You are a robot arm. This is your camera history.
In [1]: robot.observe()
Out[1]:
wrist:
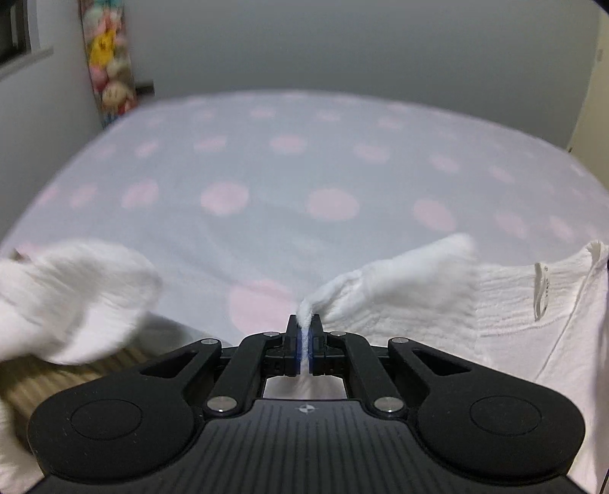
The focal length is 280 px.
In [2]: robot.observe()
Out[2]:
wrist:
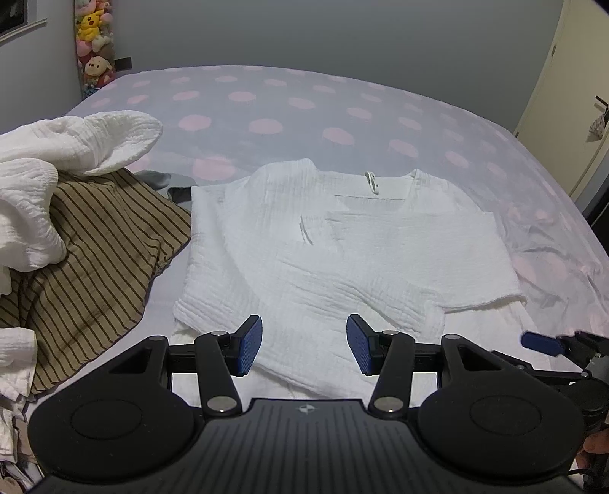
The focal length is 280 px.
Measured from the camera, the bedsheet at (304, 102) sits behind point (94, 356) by 43.0 cm.
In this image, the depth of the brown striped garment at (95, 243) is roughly 24.8 cm.
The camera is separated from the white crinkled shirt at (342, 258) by 33.2 cm.
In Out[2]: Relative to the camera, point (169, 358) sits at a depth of 8.5 cm.
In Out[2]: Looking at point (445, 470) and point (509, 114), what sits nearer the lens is point (445, 470).
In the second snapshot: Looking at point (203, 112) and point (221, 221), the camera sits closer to point (221, 221).
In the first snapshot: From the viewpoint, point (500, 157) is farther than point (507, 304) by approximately 32.2 cm.
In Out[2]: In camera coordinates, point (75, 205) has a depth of 23.4 cm.
